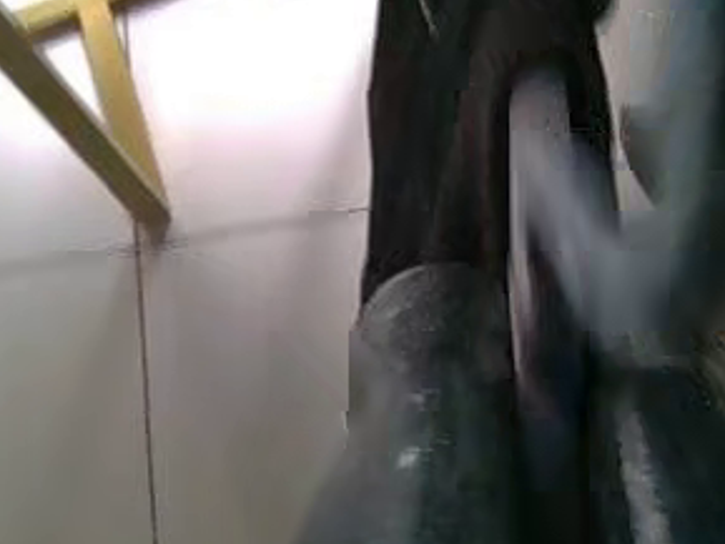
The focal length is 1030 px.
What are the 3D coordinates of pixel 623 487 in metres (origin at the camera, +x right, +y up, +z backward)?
(0.017, -0.014, -0.065)

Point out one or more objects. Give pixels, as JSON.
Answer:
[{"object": "grey hanger", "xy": [693, 111]}]

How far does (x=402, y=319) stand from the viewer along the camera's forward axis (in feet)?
0.255

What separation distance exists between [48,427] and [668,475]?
0.869 metres

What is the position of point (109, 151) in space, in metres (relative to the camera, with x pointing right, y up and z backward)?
(-0.192, 0.093, -0.787)

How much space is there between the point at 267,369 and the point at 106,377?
135 millimetres

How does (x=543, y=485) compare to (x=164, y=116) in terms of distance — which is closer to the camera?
(x=543, y=485)

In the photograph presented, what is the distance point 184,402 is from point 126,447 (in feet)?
0.192

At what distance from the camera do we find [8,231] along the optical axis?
0.912 m

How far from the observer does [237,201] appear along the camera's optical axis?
2.964ft

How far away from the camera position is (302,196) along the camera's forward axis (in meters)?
0.894

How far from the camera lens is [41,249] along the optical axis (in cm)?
90.4

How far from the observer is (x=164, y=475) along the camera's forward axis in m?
0.864

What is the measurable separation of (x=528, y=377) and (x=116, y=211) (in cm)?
85.8

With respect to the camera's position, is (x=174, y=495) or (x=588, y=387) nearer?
(x=588, y=387)

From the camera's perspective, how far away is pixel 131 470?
2.835ft

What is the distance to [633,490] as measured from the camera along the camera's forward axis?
65 mm
